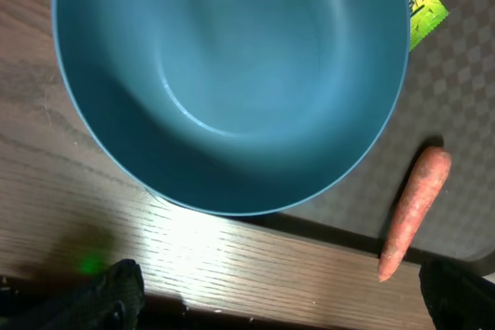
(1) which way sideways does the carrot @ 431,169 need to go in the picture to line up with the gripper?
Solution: Left
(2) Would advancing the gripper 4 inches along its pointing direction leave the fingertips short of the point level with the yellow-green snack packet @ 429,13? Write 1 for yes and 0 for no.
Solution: 1
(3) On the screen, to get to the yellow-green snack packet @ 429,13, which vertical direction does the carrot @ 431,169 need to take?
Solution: Up
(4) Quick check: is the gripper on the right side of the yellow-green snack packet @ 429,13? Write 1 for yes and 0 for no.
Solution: 0
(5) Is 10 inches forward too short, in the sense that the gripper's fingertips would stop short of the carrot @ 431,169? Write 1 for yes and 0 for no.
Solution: 0
